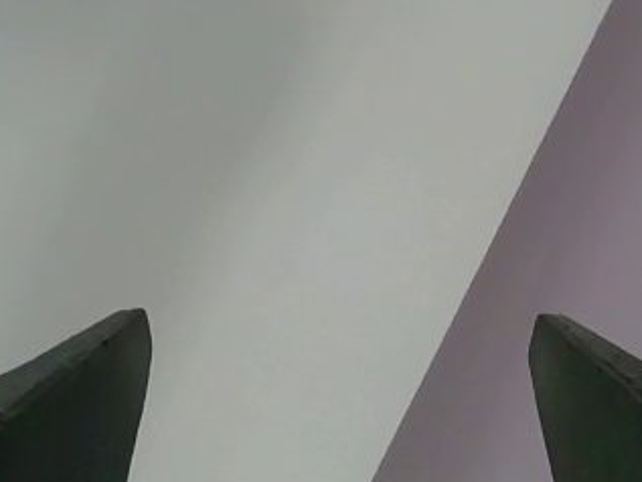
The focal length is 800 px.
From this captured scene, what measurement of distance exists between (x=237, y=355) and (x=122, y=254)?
0.083 m

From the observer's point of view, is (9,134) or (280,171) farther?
(280,171)

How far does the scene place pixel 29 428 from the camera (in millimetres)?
89

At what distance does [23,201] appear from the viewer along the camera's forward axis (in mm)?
292

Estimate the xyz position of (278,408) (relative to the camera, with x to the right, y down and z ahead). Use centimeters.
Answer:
(-2.1, 8.4, 40.4)

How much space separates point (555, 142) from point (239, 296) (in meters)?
0.197

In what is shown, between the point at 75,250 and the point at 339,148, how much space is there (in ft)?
0.406

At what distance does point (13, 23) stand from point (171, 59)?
5.9 centimetres

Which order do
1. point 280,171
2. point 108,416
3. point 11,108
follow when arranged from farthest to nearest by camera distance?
point 280,171, point 11,108, point 108,416

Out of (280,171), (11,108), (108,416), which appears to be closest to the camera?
(108,416)

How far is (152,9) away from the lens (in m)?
0.289

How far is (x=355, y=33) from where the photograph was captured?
0.340 metres

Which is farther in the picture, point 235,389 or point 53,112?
point 235,389

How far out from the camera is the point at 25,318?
0.311 m

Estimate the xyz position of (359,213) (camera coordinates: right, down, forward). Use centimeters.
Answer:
(1.9, -1.3, 38.3)

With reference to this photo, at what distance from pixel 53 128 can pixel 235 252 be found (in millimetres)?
99

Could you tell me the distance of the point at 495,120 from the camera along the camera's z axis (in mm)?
407

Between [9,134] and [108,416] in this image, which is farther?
[9,134]

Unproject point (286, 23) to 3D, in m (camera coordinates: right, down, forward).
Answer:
(-0.014, -0.089, 0.320)

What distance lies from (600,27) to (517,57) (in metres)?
0.066

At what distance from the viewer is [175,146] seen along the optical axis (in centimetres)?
31.7

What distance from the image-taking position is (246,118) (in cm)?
32.8

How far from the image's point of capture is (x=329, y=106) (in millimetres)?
348
